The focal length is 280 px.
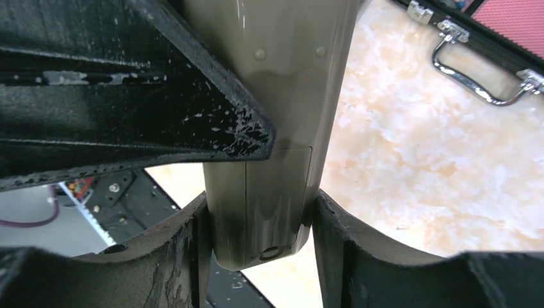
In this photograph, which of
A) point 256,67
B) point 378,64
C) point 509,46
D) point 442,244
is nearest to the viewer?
point 256,67

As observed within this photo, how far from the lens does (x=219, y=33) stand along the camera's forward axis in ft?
0.23

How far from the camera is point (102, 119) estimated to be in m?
0.06

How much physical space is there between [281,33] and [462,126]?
0.34 m

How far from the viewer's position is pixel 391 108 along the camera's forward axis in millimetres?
345

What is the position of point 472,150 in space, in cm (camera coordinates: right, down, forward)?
(23.3, -0.6, 32.0)

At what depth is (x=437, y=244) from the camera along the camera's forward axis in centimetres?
32.4

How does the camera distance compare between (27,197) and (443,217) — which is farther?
(27,197)

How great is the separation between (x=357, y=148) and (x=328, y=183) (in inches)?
2.29

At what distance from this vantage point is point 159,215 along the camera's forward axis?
0.42m

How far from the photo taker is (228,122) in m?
0.07

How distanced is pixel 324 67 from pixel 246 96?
2.6 centimetres

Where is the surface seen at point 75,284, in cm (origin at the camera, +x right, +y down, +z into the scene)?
(-2.3, 1.5, 3.1)

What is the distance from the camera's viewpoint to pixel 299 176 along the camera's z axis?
0.339 ft

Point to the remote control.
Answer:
[270, 161]

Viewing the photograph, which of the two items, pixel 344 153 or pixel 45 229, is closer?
pixel 344 153

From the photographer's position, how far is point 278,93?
0.261 feet
